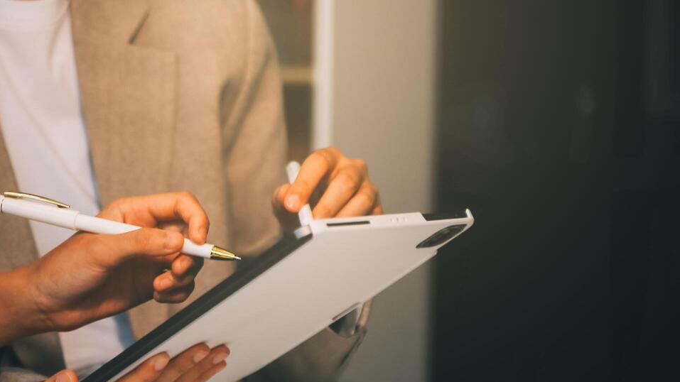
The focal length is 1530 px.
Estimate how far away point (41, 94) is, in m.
1.046
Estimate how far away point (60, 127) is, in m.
1.055
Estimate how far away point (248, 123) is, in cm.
118.6
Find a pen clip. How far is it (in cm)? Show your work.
Position in the image: (33, 198)
Endpoints: (2, 192), (69, 206)
Size in the image = √((69 - 2)² + (206 - 192)²) = 68 px
True size ≈ 4.1 cm
Depth = focal length × true size / size in the image = 1530 × 4.1 / 68 = 92.2 cm
